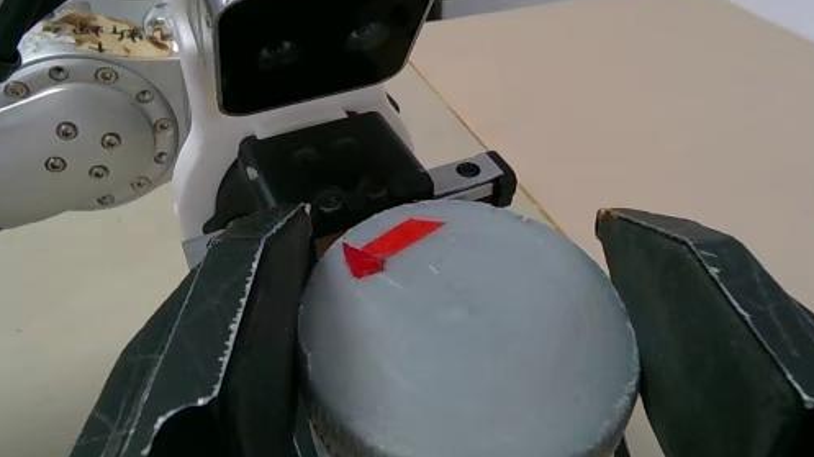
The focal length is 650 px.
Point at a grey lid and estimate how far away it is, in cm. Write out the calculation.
Location: (472, 367)
Edges: (303, 303), (628, 414)
Apparent size = √((628 − 303)² + (414 − 303)²) = 343 px
Actual size ≈ 4.4 cm
Depth = focal length × actual size ÷ apparent size = 650 × 4.4 ÷ 343 = 8.3 cm
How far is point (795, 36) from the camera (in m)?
0.677
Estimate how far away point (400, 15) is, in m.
0.128
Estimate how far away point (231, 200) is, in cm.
15.2
